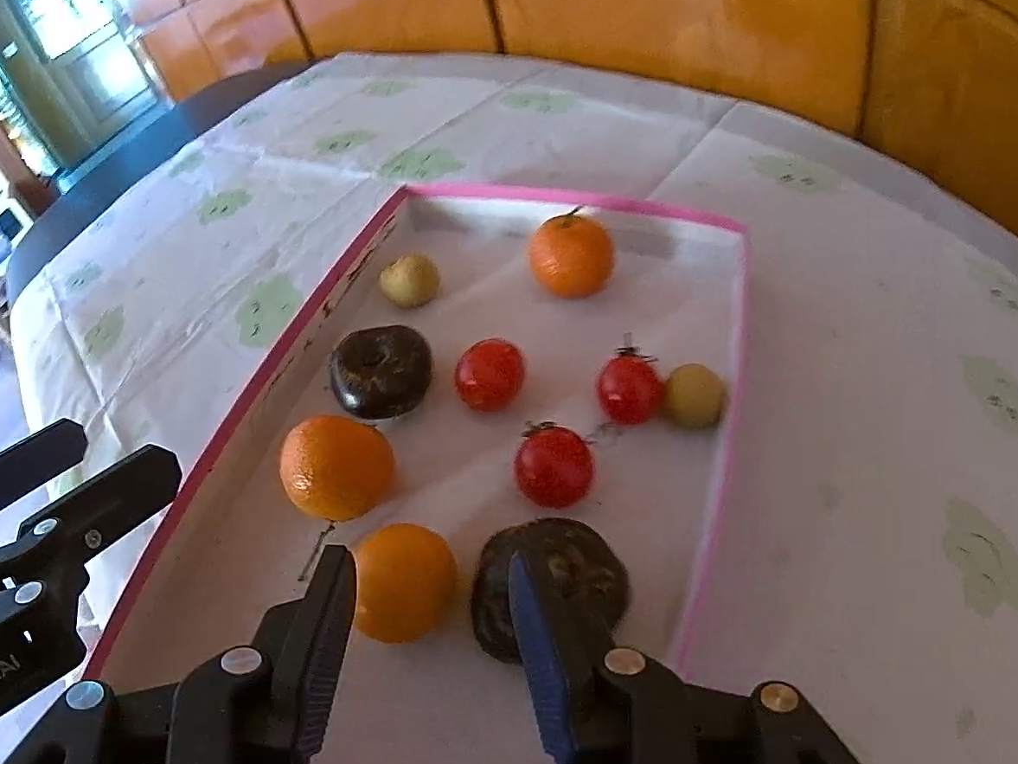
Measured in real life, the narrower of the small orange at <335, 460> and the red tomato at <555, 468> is the red tomato.
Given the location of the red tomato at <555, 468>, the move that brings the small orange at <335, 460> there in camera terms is 0.073 m to the right, 0.002 m down and 0.004 m back.
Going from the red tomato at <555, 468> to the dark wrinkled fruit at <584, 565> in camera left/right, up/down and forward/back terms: 0.003 m to the right, 0.026 m down and 0.026 m back.
